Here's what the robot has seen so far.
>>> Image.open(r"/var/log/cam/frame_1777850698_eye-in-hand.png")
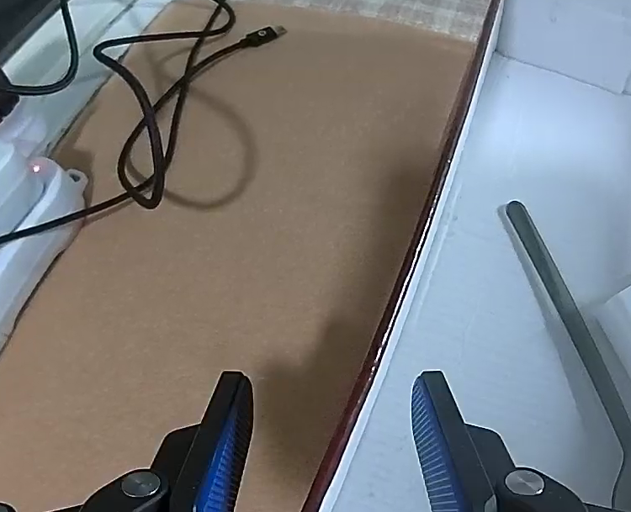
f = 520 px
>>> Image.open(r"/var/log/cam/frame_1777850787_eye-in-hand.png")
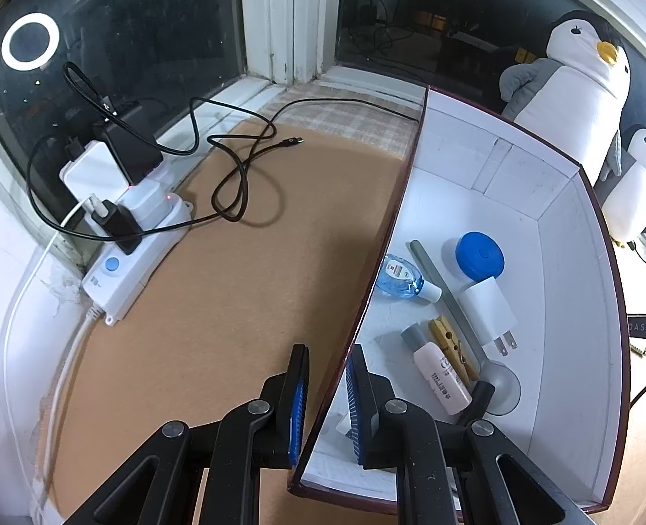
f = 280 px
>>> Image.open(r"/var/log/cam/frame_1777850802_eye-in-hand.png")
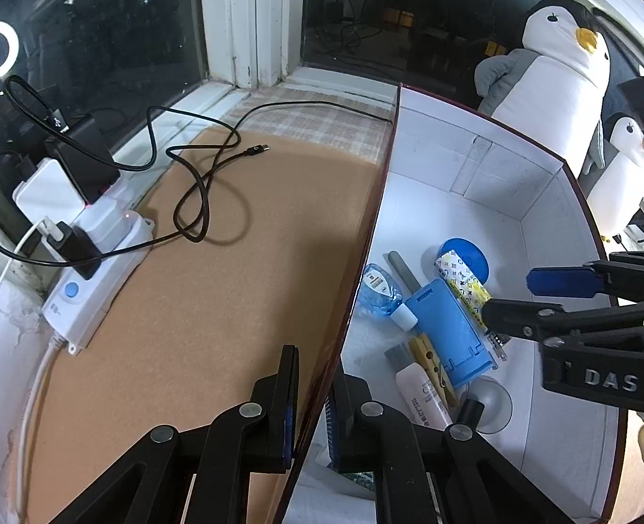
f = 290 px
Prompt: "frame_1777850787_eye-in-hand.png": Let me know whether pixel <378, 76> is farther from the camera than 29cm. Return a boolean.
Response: True

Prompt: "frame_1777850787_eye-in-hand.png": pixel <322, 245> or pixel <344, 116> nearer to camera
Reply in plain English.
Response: Pixel <322, 245> is closest.

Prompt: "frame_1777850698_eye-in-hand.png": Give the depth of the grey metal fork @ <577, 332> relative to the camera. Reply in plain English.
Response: Somewhere near 19.2cm.

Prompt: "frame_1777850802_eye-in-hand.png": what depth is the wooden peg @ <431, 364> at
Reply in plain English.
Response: It's roughly 17.7cm from the lens.

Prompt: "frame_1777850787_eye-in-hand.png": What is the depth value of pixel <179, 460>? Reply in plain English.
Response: Its depth is about 5.3cm.

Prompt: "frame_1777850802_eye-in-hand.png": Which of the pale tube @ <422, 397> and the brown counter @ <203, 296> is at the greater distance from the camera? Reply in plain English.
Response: My answer is the brown counter.

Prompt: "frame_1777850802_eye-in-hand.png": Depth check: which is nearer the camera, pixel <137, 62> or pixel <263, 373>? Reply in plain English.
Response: That's pixel <263, 373>.

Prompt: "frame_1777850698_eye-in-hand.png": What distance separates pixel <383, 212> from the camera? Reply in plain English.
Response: 23.3cm or so.

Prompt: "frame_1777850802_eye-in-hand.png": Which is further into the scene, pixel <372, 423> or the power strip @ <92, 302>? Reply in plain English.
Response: It would be the power strip @ <92, 302>.

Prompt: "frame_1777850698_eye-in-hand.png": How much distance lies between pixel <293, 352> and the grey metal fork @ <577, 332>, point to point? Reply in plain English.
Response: Just about 11.8cm.

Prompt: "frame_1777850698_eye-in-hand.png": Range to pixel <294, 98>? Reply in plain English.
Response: The depth is 27.3cm.

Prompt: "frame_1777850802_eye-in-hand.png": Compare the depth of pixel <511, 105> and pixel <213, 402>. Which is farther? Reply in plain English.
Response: Probably pixel <511, 105>.

